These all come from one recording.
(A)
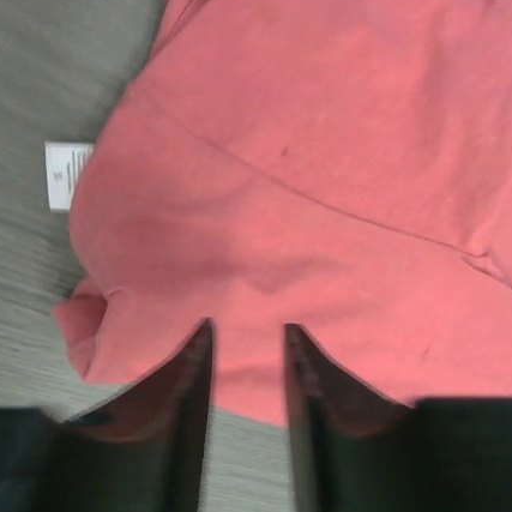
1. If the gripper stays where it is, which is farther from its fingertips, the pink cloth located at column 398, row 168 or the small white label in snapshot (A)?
pink cloth
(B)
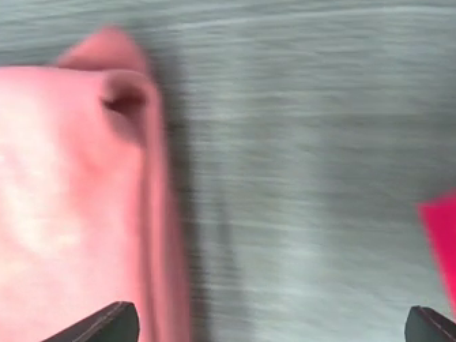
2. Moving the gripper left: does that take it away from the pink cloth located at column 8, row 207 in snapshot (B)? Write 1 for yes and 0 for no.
0
